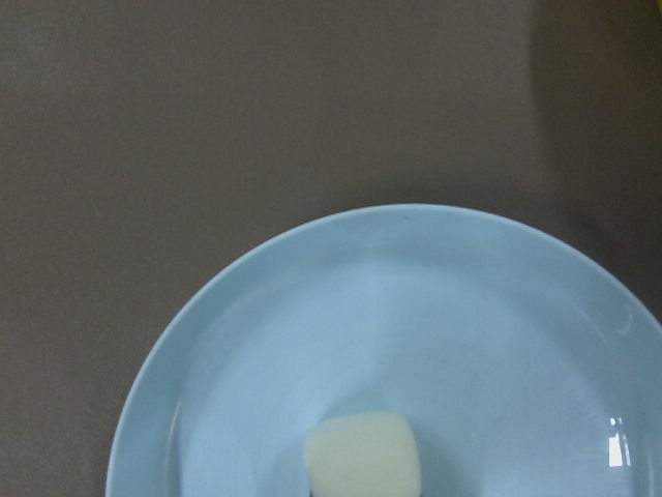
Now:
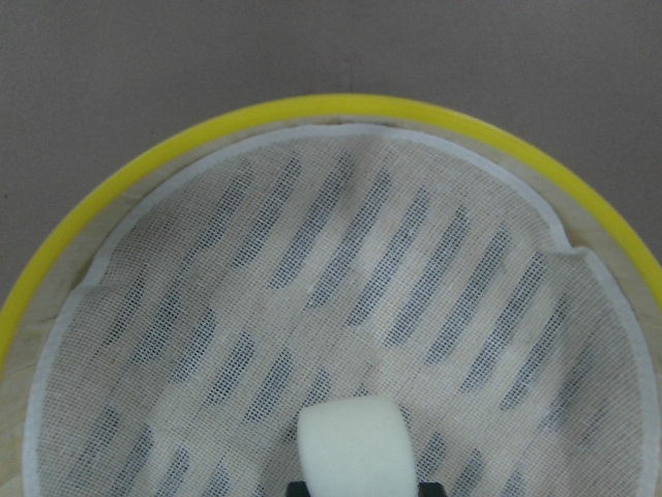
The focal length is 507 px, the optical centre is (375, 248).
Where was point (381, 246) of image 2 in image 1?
out of view
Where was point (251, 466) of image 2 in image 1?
out of view
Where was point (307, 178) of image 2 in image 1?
out of view
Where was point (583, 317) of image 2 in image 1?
out of view
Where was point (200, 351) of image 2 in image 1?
out of view
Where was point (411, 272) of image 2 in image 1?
out of view
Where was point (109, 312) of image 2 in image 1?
out of view
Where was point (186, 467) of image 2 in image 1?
out of view
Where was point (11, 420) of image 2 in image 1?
out of view
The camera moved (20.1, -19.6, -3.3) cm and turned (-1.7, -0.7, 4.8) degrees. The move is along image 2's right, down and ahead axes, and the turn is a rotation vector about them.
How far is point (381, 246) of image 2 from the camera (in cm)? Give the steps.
In image 1: out of view, so can't triangulate
Estimated depth: about 18.2 cm
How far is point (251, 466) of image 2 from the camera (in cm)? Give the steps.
In image 1: out of view, so can't triangulate
Estimated depth: about 18.4 cm
